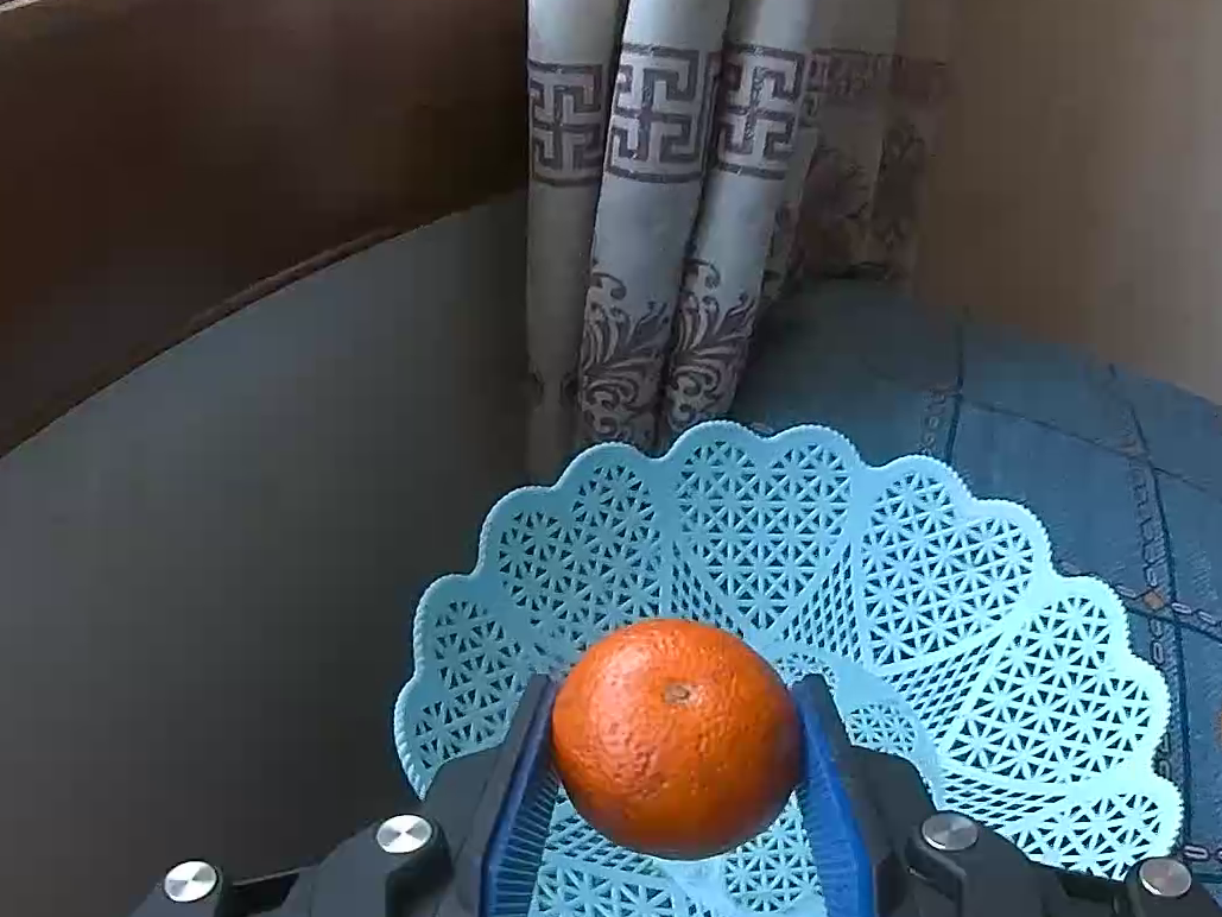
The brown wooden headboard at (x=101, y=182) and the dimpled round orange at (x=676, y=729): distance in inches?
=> 7.8
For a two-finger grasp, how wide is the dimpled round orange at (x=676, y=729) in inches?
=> 1.4
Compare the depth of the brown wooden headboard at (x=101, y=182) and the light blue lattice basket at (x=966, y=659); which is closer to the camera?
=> brown wooden headboard
